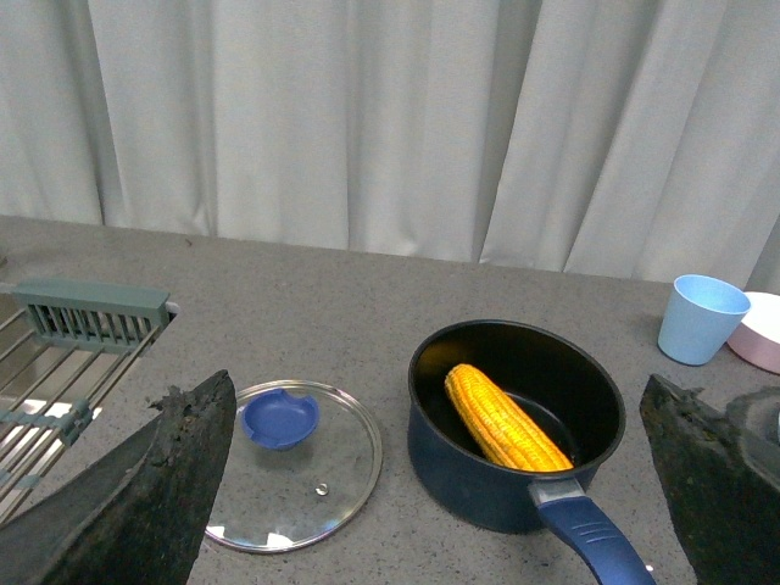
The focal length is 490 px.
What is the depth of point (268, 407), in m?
0.398
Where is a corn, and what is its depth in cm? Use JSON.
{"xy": [510, 439], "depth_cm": 37.1}
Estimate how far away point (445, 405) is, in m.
0.459
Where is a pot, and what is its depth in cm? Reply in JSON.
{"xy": [558, 384], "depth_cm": 44.9}
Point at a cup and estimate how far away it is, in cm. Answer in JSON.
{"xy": [705, 310], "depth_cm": 51.1}
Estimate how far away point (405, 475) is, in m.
0.410
